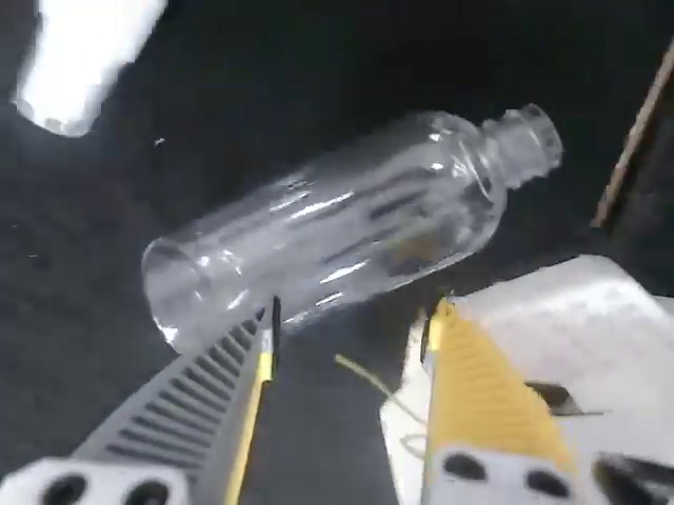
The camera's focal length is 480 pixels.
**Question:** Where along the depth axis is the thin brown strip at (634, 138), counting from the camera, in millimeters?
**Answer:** It's 145 mm away.

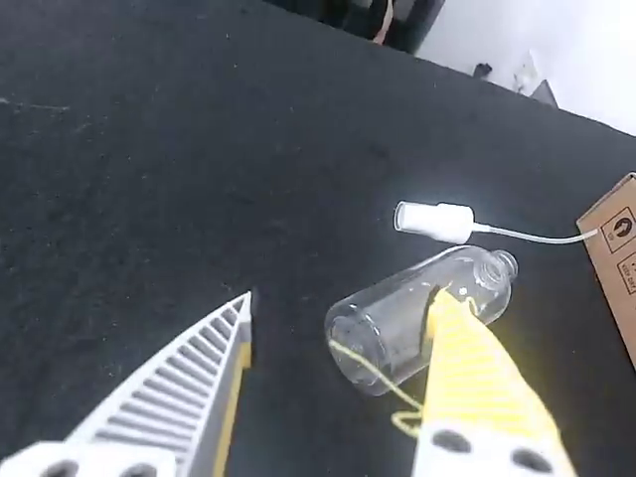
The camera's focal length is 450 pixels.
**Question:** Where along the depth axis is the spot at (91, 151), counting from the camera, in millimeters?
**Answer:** It's 236 mm away.

